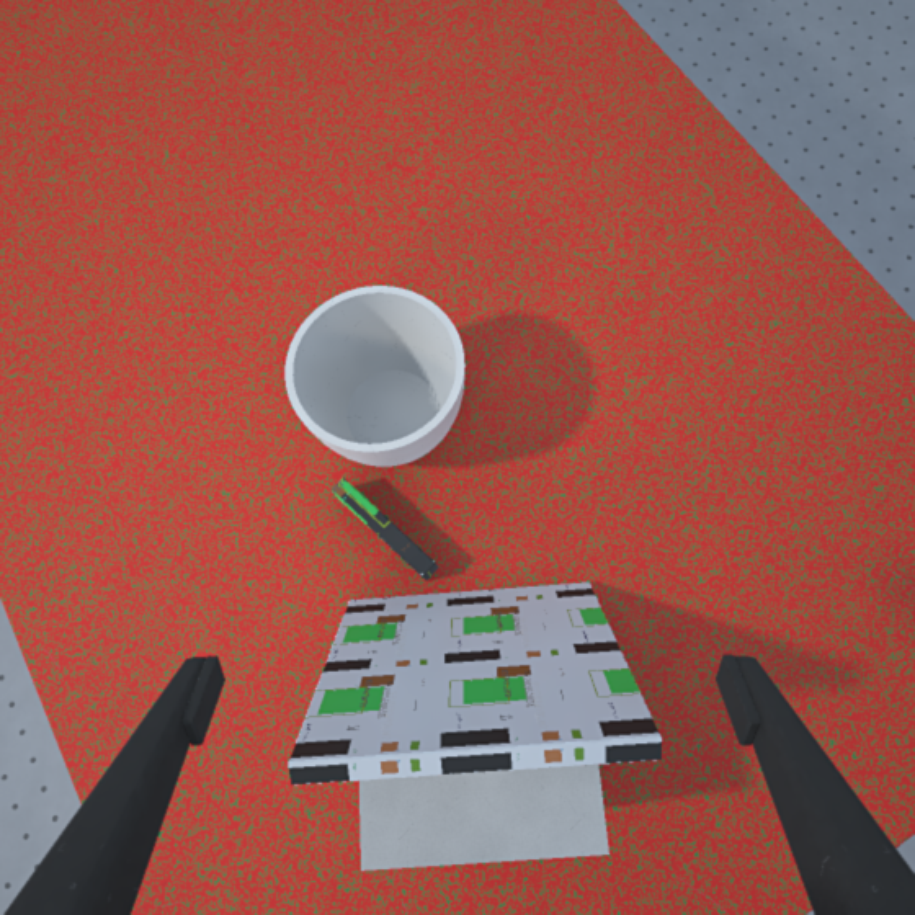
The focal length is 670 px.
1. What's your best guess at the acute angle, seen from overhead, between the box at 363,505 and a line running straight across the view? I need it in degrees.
43
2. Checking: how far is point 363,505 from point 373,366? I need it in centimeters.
8.4
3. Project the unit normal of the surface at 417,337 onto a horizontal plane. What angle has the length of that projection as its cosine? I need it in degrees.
12
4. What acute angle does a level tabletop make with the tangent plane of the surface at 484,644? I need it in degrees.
61
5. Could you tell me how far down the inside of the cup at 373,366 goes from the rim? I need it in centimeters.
6.4
